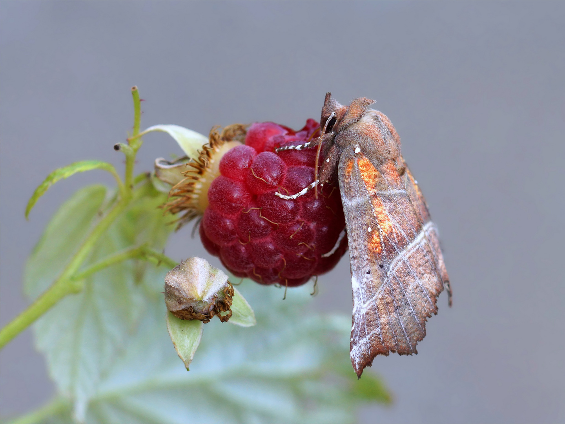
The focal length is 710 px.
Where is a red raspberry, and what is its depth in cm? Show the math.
Location: (268, 216)
Opposite edges: (234, 127), (299, 285)
Apparent size = sqrt((299 - 234)^2 + (285 - 127)^2) = 171 px
Real size: about 1.5 cm
Depth = focal length * real size / apparent size = 710 * 1.5 / 171 = 6.2 cm
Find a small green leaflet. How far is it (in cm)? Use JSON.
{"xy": [67, 174], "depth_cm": 6.6}
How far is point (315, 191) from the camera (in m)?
0.06
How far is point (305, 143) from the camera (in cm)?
6.5
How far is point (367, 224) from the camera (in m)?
0.06
